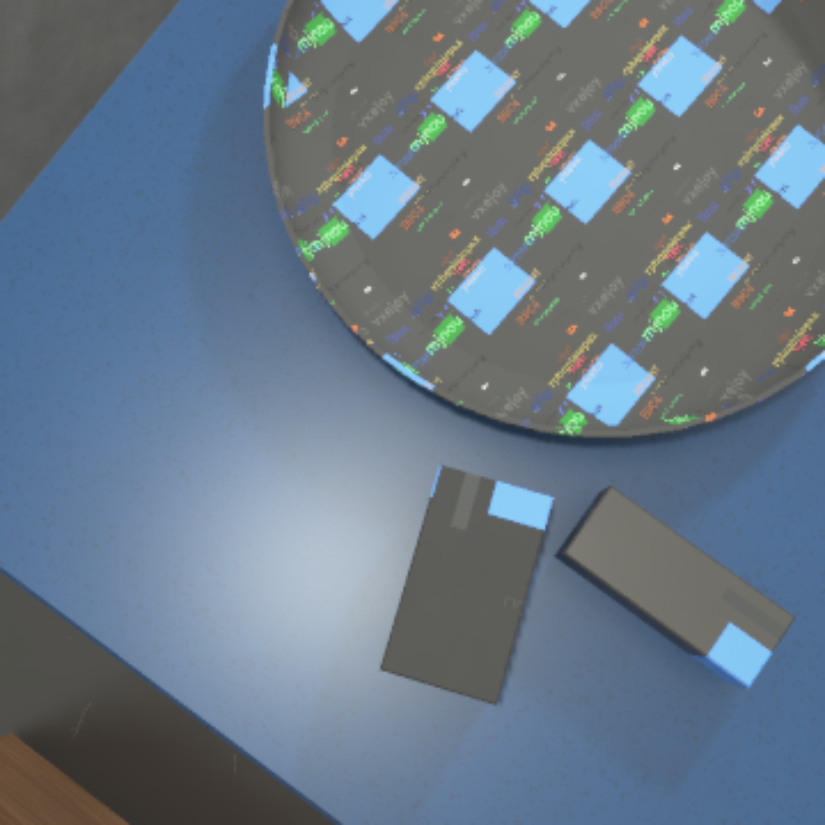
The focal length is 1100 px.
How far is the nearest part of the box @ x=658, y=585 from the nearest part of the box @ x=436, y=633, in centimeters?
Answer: 0.9
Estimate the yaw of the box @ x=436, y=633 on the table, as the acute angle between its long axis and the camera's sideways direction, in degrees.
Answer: 74
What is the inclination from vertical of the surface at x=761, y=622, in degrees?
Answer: 90
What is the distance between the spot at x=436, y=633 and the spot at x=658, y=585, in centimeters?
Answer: 8.3
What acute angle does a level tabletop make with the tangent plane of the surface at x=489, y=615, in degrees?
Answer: 0
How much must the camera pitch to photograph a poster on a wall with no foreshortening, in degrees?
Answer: 80
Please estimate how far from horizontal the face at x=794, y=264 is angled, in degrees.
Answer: 1
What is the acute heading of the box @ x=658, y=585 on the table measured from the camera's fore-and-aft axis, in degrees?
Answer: 55
